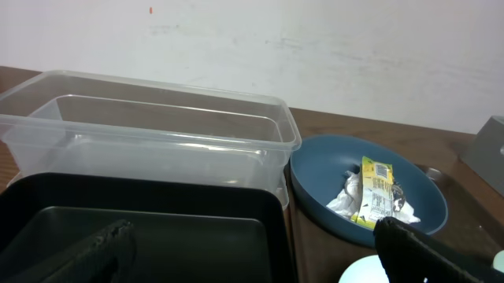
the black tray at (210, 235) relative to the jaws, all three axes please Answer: left 0.047 m; down 0.145 m; forward 0.137 m
